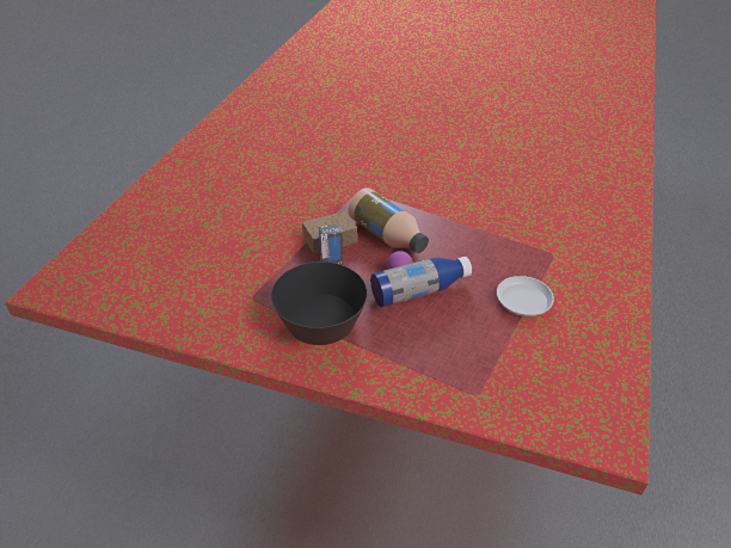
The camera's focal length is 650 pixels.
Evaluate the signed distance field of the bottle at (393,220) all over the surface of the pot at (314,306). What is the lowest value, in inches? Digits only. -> 4.5
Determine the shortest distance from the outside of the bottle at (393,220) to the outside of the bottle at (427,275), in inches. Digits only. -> 1.4
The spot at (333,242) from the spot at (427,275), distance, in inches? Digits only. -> 5.9
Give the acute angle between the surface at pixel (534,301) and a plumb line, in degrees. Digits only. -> 90
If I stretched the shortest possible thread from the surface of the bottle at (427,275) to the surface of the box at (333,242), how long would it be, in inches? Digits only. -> 2.7
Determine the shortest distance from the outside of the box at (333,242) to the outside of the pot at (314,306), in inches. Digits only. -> 1.6
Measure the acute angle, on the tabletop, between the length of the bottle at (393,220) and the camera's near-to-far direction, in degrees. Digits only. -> 41
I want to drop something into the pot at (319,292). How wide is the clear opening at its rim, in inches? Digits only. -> 5.1
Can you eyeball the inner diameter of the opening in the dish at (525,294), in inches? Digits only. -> 3.1
